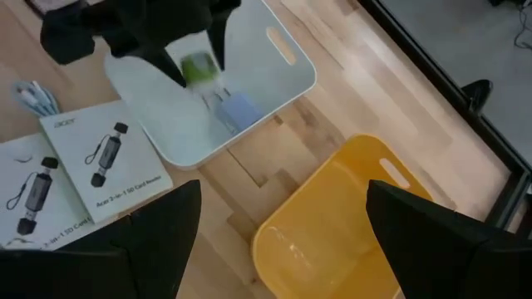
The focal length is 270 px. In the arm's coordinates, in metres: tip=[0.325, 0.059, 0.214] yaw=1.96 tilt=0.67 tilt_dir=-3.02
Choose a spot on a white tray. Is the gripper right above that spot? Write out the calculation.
White tray: at (189, 135)
Spot straight below the gripper: (235, 217)
Error right in the image ≈ -0.060 m
Error up in the image ≈ 0.097 m
Image right, in the arm's axes = (cos(yaw), sin(yaw)) = (cos(1.96), sin(1.96)) = (-0.379, 0.925)
Image up, in the arm's axes = (-sin(yaw), cos(yaw)) = (-0.925, -0.379)
Move = error right · image right + error up · image up = -0.060 · (-0.379, 0.925) + 0.097 · (-0.925, -0.379) = (-0.067, -0.092) m
New position = tip + move = (0.325, 0.059) + (-0.067, -0.092) = (0.258, -0.033) m
Length of the move = √((-0.067)² + (-0.092)²) = 0.114 m
Lined up (within 0.02 m)? 0.114 ≥ 0.02, so no
